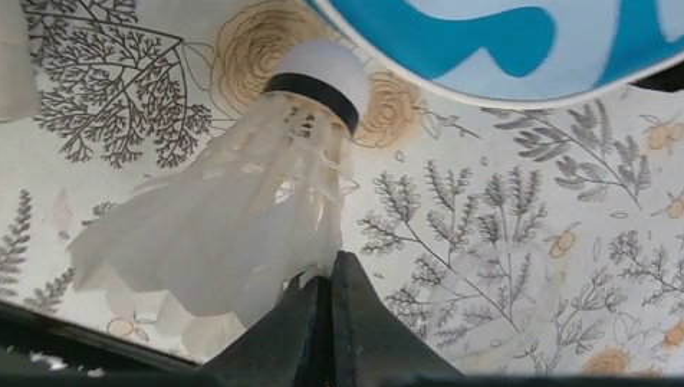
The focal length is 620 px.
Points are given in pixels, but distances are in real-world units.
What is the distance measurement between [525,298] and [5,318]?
0.693 feet

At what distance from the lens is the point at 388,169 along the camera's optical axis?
0.225 m

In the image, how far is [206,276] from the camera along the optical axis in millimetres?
129

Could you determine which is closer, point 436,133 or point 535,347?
point 436,133

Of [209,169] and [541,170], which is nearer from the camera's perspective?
[209,169]

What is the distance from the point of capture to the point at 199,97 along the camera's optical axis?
18.7cm

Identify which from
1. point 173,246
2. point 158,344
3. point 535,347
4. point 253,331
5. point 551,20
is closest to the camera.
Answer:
point 253,331

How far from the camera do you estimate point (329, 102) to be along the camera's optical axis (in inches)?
5.80

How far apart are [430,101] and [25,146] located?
130 millimetres

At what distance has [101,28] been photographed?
6.62 inches

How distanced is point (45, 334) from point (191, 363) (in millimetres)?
53

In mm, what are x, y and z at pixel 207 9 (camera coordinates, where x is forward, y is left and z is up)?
(176, 38, 52)

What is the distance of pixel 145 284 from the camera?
129 millimetres

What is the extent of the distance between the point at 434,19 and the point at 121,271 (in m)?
0.112

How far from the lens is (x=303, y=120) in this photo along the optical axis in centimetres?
14.5

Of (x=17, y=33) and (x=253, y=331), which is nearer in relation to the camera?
(x=253, y=331)

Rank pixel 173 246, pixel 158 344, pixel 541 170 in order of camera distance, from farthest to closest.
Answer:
pixel 541 170, pixel 158 344, pixel 173 246

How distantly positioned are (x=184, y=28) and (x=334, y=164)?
67mm

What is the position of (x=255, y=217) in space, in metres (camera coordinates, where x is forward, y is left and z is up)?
(0.135, 0.019, -0.005)

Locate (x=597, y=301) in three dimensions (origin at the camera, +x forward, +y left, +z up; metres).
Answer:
(0.307, -0.126, -0.053)

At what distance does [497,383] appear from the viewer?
3.4 centimetres

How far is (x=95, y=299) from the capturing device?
20.3 centimetres

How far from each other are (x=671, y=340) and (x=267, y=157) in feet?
1.000
